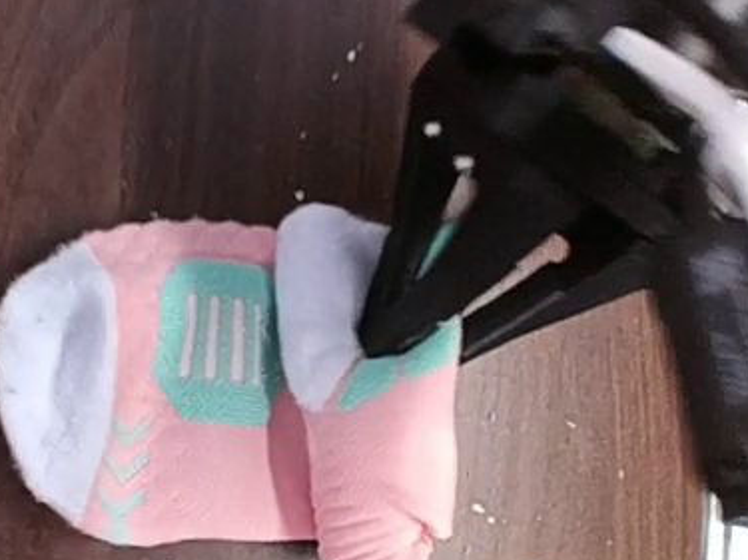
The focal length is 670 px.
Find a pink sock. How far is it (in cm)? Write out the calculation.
Position in the image: (375, 413)
Endpoints: (298, 399), (455, 383)
Apparent size = sqrt((455 - 298)^2 + (399 - 383)^2) = 158 px
Real size: about 4.3 cm
Depth = focal length * real size / apparent size = 670 * 4.3 / 158 = 18.2 cm
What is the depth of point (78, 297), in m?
0.164
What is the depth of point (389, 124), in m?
0.243
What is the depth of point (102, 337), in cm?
16.2
